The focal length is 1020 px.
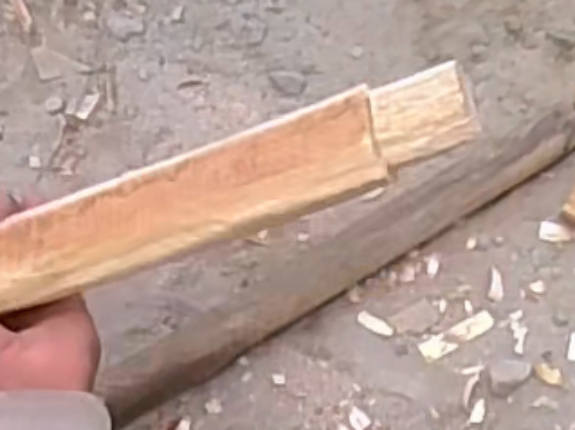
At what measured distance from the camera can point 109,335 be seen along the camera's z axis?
737mm

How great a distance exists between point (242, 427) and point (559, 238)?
0.946 ft

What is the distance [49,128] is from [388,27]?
28.7 centimetres

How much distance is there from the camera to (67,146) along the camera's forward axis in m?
0.804

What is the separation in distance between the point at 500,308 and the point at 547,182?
0.115 meters

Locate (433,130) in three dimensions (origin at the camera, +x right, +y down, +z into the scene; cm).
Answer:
(6.1, -3.5, 42.6)

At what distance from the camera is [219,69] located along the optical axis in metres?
0.839

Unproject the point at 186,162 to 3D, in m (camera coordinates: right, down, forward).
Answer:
(-0.045, -0.023, 0.465)

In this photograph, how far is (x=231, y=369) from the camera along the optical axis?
29.31 inches

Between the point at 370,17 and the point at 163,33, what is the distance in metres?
0.171

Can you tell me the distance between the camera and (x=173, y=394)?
0.723 m

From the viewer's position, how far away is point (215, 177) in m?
0.457

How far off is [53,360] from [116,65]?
1.361ft

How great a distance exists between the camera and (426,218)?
770 millimetres

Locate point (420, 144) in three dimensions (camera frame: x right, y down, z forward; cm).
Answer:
(5.6, -2.9, 42.7)

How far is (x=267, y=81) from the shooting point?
0.831 meters

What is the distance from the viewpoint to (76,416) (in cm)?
44.6
